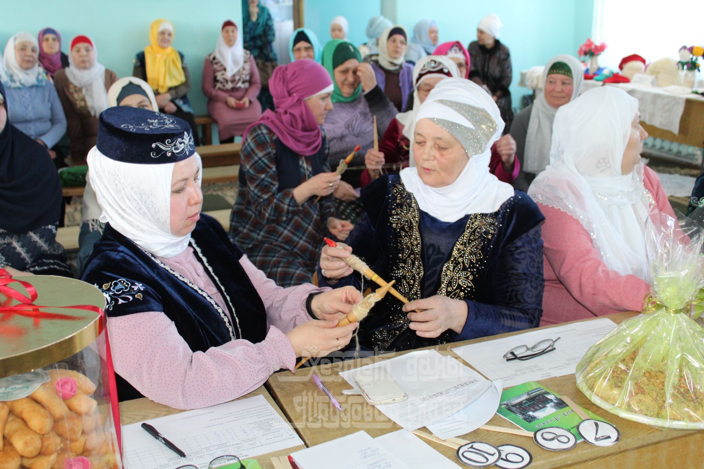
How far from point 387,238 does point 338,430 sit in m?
0.91

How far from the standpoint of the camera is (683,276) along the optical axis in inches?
50.9

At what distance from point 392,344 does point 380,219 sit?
422mm

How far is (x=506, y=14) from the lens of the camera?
9.77 m

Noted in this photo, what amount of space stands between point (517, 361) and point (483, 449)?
1.26 ft

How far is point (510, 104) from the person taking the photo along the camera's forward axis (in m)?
6.36

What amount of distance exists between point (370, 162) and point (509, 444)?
2.29 metres

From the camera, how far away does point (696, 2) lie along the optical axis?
24.9 ft

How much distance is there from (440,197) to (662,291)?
2.55 ft

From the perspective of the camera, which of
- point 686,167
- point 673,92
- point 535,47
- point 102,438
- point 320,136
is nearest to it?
point 102,438

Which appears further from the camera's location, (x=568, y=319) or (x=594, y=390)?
(x=568, y=319)

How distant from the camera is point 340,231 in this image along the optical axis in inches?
115

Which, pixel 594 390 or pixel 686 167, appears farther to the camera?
pixel 686 167

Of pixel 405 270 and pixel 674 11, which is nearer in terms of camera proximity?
pixel 405 270

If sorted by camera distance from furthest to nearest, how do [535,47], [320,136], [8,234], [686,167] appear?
[535,47] > [686,167] > [320,136] > [8,234]

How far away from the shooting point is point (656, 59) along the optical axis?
26.3 ft

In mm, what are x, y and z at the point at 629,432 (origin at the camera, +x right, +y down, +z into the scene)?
(550, 394, 1175)

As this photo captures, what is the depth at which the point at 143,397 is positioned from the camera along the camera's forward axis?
136 cm

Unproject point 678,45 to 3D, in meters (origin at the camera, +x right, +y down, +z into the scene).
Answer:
(4.32, -2.50, 7.84)

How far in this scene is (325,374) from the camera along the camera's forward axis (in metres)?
1.38

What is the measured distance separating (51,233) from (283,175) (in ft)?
3.69

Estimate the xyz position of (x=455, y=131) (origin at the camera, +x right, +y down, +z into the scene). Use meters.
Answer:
(0.34, -0.33, 1.93)

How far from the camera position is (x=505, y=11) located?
9.77 m
